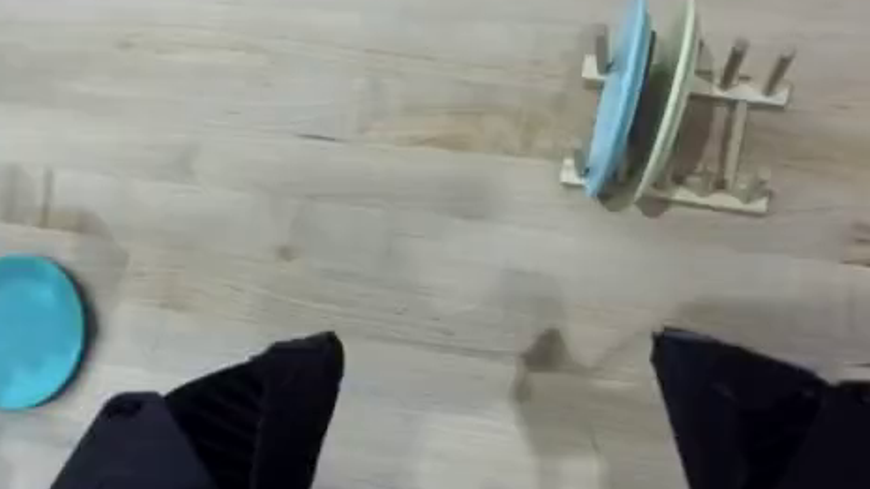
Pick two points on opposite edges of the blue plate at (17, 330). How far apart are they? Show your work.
Actual span: about 11.4 cm
Opposite edges: (17, 255), (17, 407)
Apparent span = 407 - 255 = 152 px
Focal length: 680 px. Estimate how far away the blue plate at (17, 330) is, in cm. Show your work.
Depth = focal length * actual span / apparent span = 680 * 11.4 / 152 = 51.0 cm
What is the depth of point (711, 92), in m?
0.424
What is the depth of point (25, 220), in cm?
52.3
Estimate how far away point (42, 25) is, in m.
0.533
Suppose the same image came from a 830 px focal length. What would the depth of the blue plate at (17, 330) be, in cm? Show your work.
Depth = focal length * actual span / apparent span = 830 * 11.4 / 152 = 62.2 cm
